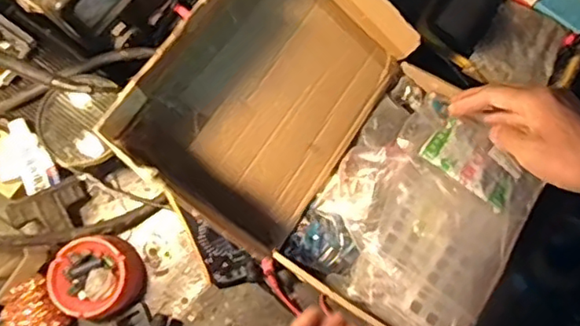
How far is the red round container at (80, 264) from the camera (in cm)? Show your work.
Edge pixels: (45, 278), (146, 278)
Actual size ≈ 10.7 cm
Apparent size = 146 - 45 = 101 px
Focal length ≈ 600 px
Distance from the camera = focal length × actual size / apparent size = 600 × 10.7 / 101 = 63.6 cm
